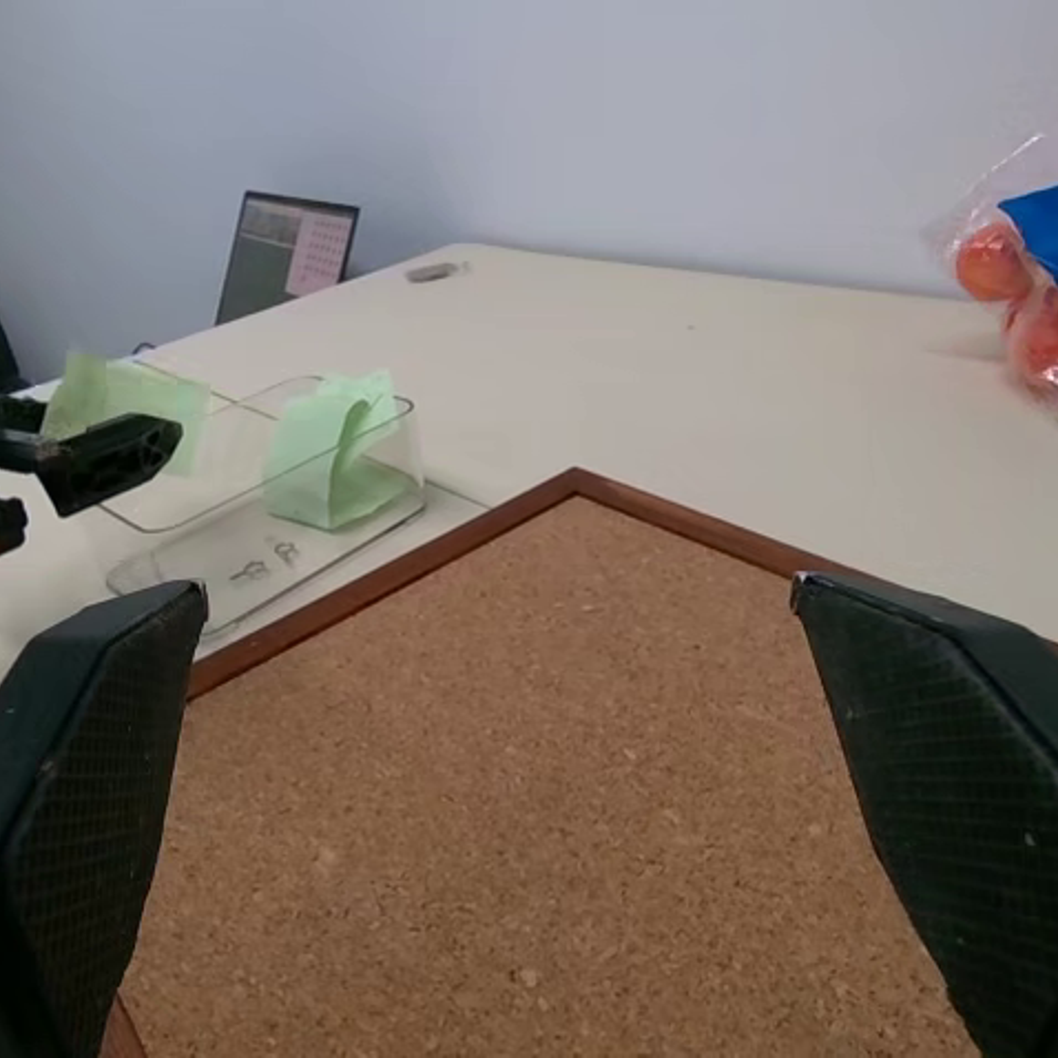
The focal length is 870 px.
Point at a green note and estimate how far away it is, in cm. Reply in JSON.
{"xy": [324, 481], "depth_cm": 42.4}
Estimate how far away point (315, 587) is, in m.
0.388
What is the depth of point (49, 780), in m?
0.062
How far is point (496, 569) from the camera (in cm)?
35.7
